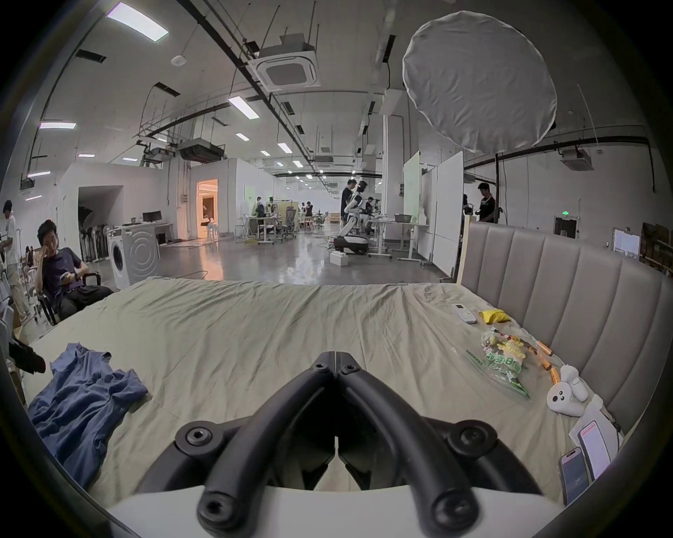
How far away from the viewer does pixel (488, 316) sit?
1) 0.80 meters
2) 0.57 meters
3) 1.61 meters
4) 1.14 meters
2)
How far away from the viewer does pixel (291, 144) sit?
1) 26.73 meters
2) 16.72 meters
3) 10.46 meters
4) 6.55 meters
4)
How far away from the viewer does pixel (194, 122) sit?
1) 4.54 meters
2) 2.97 meters
1)
How far away from the viewer does pixel (475, 313) sit?
1) 2.23 meters
2) 0.64 meters
3) 0.97 meters
4) 1.47 meters
2)
How far away from the viewer does pixel (360, 259) sit?
1) 5.58 meters
2) 3.77 meters
3) 8.24 meters
2)
How far away from the viewer does pixel (300, 322) sit?
1) 0.18 meters
2) 0.34 meters
3) 0.62 meters
3)
Tell me how far into the scene pixel (265, 249) sits, measured from the camera.
1) 3.08 meters
2) 4.55 meters
3) 9.96 meters
4) 6.74 meters
2)
Distance from pixel (265, 249) to pixel (488, 316)?
1) 2.87 meters
2) 7.42 meters
3) 4.62 meters
3)
